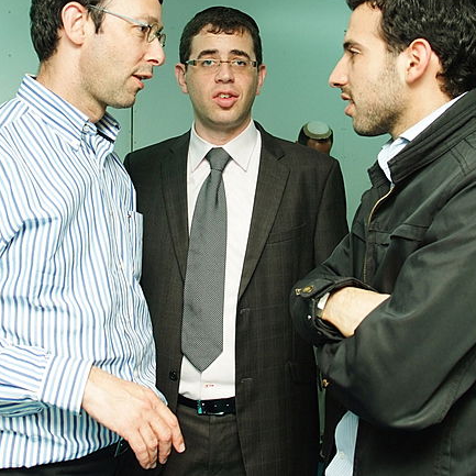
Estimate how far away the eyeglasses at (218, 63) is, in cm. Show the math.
Endpoints: (186, 60), (257, 66)
Physical size ≈ 14.7 cm
Apparent size = √((257 - 186)² + (66 - 60)²) = 71 px
Focal length ≈ 710 px
Distance from the camera = focal length × physical size / apparent size = 710 × 14.7 / 71 = 147.0 cm
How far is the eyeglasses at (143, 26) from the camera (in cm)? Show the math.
Endpoints: (89, 9), (166, 35)
Physical size ≈ 12.5 cm
Apparent size = √((166 - 89)² + (35 - 9)²) = 81 px
Distance from the camera = focal length × physical size / apparent size = 710 × 12.5 / 81 = 109.6 cm
